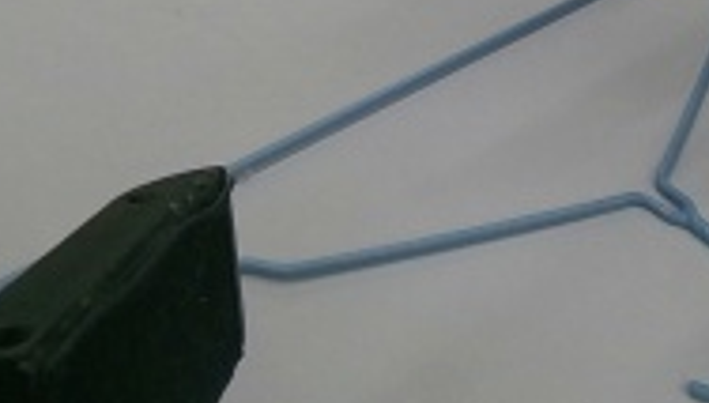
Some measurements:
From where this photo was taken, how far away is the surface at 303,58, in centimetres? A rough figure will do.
34 cm
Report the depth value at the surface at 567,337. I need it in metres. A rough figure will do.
0.25 m
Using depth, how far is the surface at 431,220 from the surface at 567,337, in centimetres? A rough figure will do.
6 cm
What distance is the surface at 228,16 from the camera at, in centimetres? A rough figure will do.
36 cm
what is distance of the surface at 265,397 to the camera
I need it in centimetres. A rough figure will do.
24 cm
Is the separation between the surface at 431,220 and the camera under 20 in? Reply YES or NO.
YES
